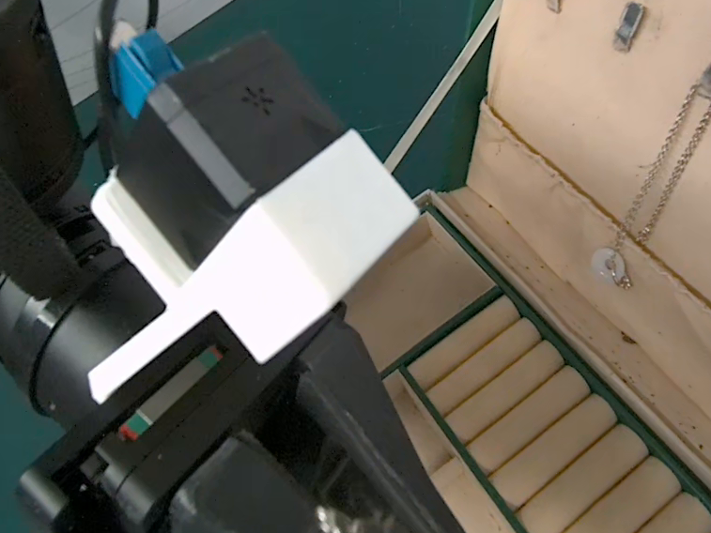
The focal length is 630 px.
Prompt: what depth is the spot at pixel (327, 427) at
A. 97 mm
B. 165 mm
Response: B

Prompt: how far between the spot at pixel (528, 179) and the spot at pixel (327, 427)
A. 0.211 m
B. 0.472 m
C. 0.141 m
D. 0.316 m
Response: A

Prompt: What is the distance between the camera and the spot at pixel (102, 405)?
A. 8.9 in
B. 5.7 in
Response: B

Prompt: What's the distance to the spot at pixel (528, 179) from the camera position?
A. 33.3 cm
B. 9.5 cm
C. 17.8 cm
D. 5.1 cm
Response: A

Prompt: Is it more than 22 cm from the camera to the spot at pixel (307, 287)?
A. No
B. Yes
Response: A

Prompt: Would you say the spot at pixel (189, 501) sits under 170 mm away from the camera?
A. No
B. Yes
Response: B

